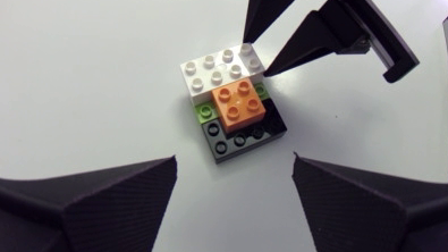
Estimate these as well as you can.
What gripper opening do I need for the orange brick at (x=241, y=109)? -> 3.1 centimetres
